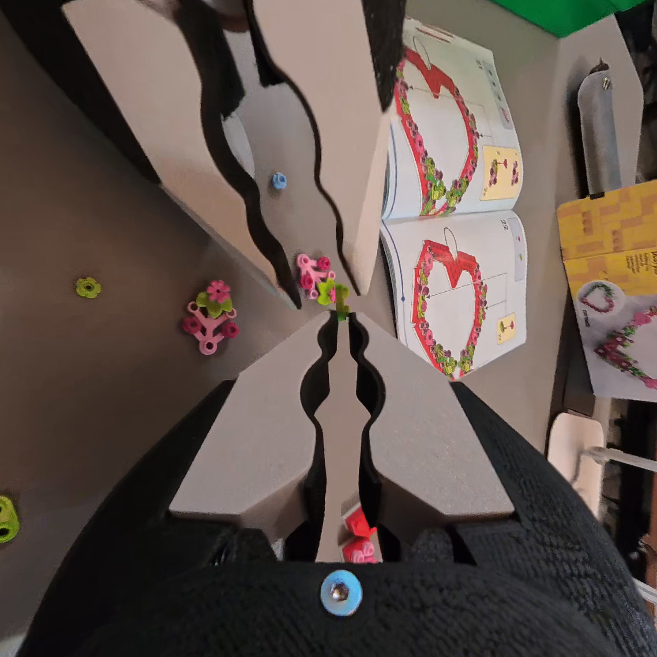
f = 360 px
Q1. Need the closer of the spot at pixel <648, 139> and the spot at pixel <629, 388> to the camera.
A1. the spot at pixel <629, 388>

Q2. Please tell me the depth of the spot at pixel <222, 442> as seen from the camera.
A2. 7.8cm

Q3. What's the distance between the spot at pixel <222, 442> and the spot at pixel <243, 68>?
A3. 17.8cm

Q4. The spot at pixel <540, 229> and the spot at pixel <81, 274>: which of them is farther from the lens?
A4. the spot at pixel <540, 229>

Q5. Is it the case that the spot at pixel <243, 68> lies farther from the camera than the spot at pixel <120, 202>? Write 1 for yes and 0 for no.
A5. 1

